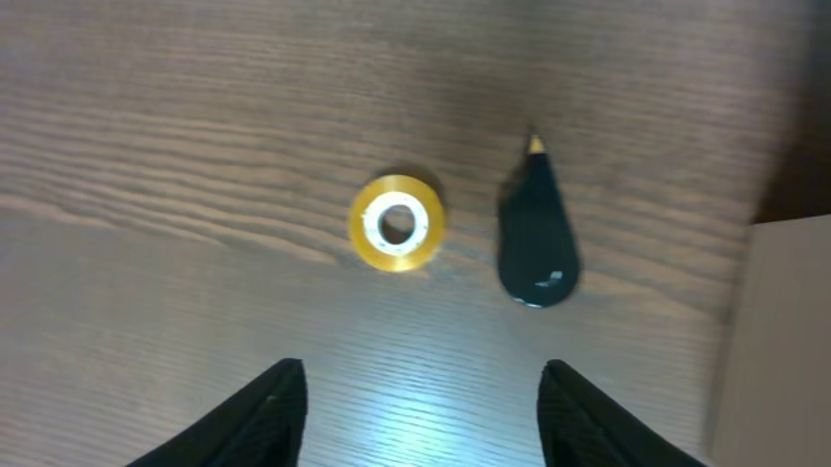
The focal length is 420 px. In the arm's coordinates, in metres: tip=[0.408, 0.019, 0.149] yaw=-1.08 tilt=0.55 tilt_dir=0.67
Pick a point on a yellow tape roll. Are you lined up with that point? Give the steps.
Yellow tape roll: at (394, 190)
Going straight down, the gripper lands at: (445, 313)
Error right in the picture: about -0.029 m
Error up in the picture: about 0.071 m
Picture right, in the arm's axes = (cos(yaw), sin(yaw)) = (cos(-1.08), sin(-1.08)) = (0.471, -0.882)
Picture up, in the arm's axes = (-sin(yaw), cos(yaw)) = (0.882, 0.471)
Move = error right * picture right + error up * picture up = -0.029 * (0.471, -0.882) + 0.071 * (0.882, 0.471) = (0.049, 0.059) m
Target = tip + move = (0.408, 0.019) + (0.049, 0.059) = (0.457, 0.078) m
Distance to move = sqrt(0.049^2 + 0.059^2) = 0.077 m
Lined up (within 0.02 m)? 0.077 >= 0.02, so no
